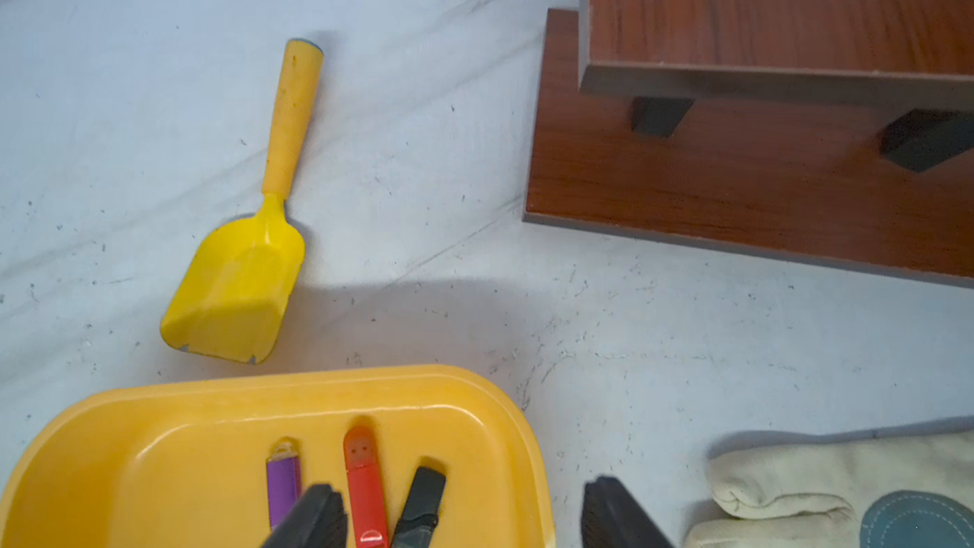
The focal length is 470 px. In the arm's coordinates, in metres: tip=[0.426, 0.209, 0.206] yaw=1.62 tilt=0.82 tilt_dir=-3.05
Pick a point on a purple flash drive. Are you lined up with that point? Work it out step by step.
Purple flash drive: pixel (284, 461)
Going straight down, the gripper lands at: (476, 457)
Error right in the picture: about -0.110 m
Error up in the picture: about -0.004 m
Picture right, in the arm's axes = (cos(yaw), sin(yaw)) = (cos(1.62), sin(1.62)) = (-0.049, 0.999)
Picture up, in the arm's axes = (-sin(yaw), cos(yaw)) = (-0.999, -0.049)
Move = error right * picture right + error up * picture up = -0.110 * (-0.049, 0.999) + (-0.004) * (-0.999, -0.049) = (0.009, -0.110) m
Goal = tip + move = (0.426, 0.209) + (0.009, -0.110) = (0.435, 0.099) m
Length of the move = sqrt(0.009^2 + (-0.110)^2) = 0.110 m
Lined up (within 0.02 m)? 0.110 >= 0.02, so no
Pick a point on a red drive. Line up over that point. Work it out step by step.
Red drive: pixel (358, 444)
Going straight down, the gripper lands at: (476, 457)
Error right in the picture: about -0.068 m
Error up in the picture: about 0.006 m
Picture right, in the arm's axes = (cos(yaw), sin(yaw)) = (cos(1.62), sin(1.62)) = (-0.049, 0.999)
Picture up, in the arm's axes = (-sin(yaw), cos(yaw)) = (-0.999, -0.049)
Move = error right * picture right + error up * picture up = -0.068 * (-0.049, 0.999) + 0.006 * (-0.999, -0.049) = (-0.003, -0.068) m
Goal = tip + move = (0.426, 0.209) + (-0.003, -0.068) = (0.423, 0.141) m
Length of the move = sqrt((-0.003)^2 + (-0.068)^2) = 0.068 m
Lined up before moving (within 0.02 m)? 0.068 >= 0.02, so no
